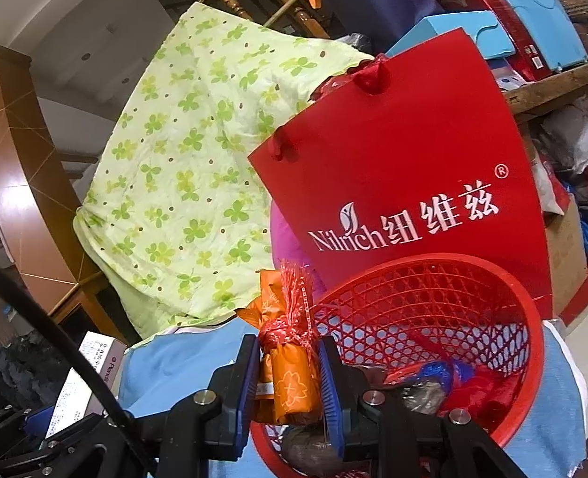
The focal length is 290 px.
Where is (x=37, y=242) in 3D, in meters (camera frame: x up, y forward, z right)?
(0.019, 0.984, -1.237)

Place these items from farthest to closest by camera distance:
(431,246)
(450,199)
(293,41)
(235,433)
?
(293,41)
(431,246)
(450,199)
(235,433)

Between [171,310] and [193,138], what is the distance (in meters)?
0.78

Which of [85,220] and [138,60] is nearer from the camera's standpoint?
[85,220]

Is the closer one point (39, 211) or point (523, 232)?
point (523, 232)

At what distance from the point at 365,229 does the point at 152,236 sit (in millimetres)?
1119

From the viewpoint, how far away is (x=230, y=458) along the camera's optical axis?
0.191ft

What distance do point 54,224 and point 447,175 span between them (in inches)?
60.20

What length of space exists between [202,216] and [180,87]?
0.64 metres

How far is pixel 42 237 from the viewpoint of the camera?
0.98 m

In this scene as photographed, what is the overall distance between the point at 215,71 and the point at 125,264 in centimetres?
91.1

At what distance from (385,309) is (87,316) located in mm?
1330

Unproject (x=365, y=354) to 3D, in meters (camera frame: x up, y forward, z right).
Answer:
(-0.137, 0.319, 0.088)

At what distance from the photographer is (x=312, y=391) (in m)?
0.10

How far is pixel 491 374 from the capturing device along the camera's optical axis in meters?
0.19

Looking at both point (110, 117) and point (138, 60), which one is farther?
point (110, 117)

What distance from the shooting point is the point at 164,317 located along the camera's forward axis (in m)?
1.21

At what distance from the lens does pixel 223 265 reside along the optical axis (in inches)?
44.93

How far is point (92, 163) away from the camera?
137.16 inches

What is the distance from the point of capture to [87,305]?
104.5cm

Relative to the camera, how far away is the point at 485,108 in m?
0.20

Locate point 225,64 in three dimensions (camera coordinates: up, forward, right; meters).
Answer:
(0.681, 0.941, -0.255)

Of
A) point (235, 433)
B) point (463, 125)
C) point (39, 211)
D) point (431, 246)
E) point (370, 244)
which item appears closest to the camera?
point (235, 433)
